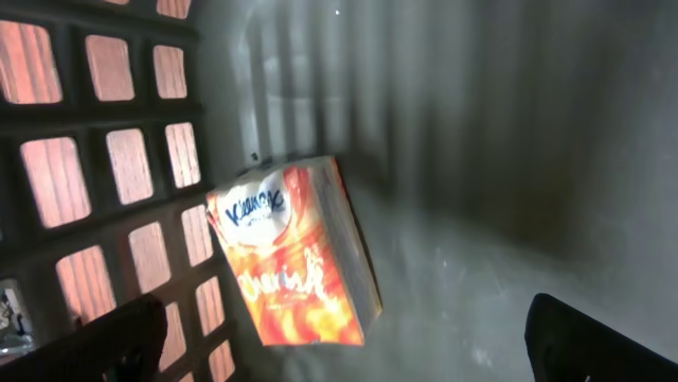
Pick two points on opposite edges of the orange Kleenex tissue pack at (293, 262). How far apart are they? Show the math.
Physical size: about 5.5 cm
Edges: (238, 282), (361, 238)
Apparent size = sqrt((361 - 238)^2 + (282 - 238)^2) = 131 px
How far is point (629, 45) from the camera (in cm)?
10.6
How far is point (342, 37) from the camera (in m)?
0.134
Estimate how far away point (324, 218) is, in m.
0.128
